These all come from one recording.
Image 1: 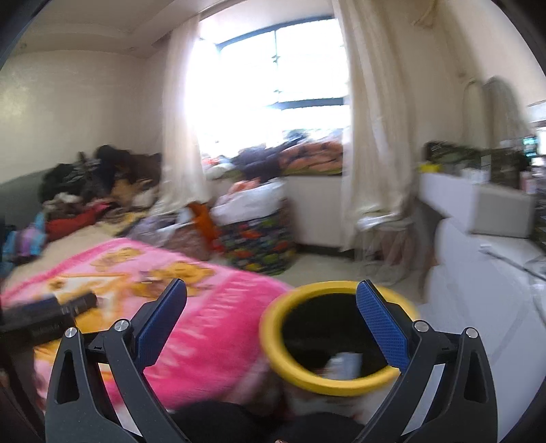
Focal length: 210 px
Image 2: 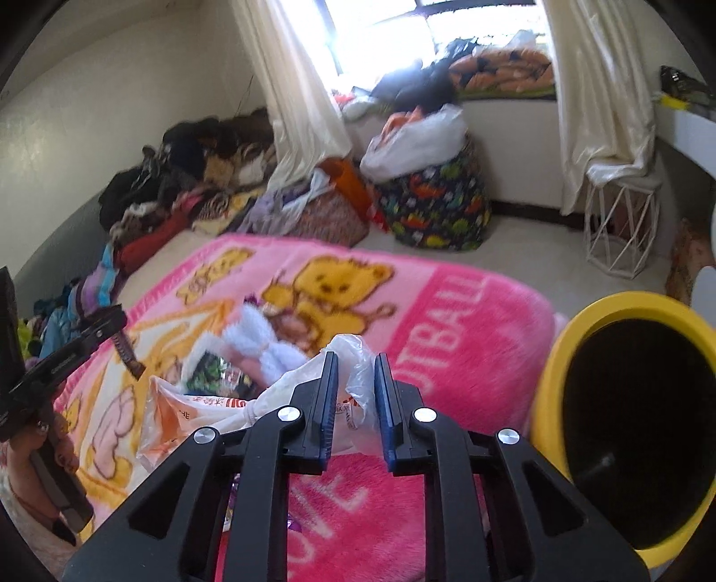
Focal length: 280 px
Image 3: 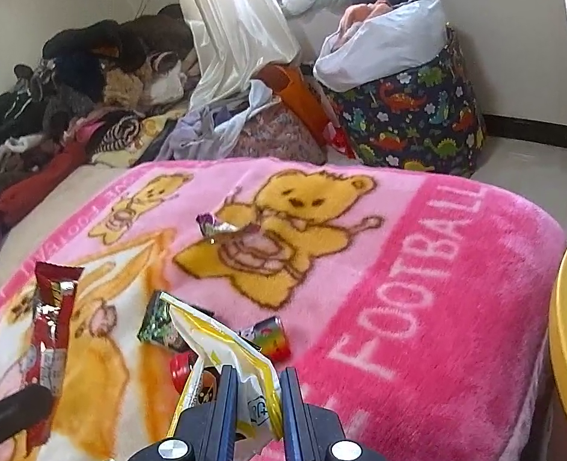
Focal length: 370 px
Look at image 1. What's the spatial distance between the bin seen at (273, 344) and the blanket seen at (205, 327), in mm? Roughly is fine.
~145 mm
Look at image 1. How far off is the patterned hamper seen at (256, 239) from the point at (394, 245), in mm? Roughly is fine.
~879 mm
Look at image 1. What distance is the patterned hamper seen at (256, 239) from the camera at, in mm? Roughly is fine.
~1336 mm
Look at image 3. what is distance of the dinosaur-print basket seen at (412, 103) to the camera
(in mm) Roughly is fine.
~1049 mm
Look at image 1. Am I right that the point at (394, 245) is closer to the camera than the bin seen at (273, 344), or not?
no
